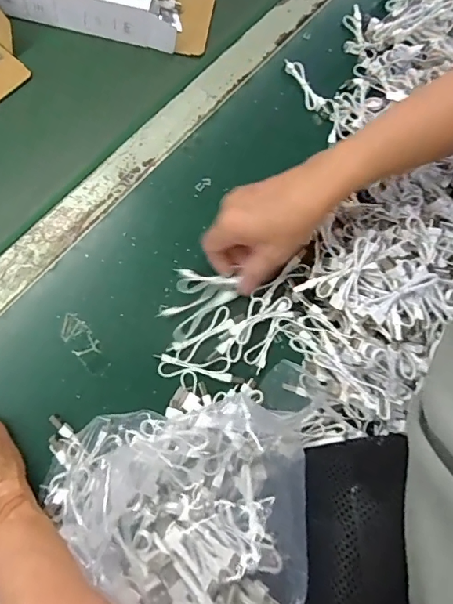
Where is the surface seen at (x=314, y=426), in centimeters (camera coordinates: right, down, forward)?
(6.9, 9.8, 41.4)

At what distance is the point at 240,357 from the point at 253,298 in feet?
0.18

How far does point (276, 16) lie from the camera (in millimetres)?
493

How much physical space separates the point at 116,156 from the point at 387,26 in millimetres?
349

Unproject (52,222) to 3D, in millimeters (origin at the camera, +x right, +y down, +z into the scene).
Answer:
(-173, -83, 405)

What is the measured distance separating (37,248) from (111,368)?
0.13 metres

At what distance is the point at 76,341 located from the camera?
39.0cm

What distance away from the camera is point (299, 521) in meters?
0.34

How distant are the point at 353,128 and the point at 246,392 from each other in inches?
11.70

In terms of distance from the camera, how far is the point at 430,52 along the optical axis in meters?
0.45

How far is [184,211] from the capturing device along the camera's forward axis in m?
0.43

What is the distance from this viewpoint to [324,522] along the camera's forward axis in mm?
367

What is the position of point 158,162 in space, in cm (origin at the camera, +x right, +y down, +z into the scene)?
(-7.4, -15.1, 43.7)

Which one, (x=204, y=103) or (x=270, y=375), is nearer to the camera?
(x=270, y=375)

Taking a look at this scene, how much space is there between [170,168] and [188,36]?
0.591 ft

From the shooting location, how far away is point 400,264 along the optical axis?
1.320ft

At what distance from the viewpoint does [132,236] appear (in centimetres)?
41.4

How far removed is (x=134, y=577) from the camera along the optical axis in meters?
0.32

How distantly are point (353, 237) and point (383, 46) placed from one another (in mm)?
245
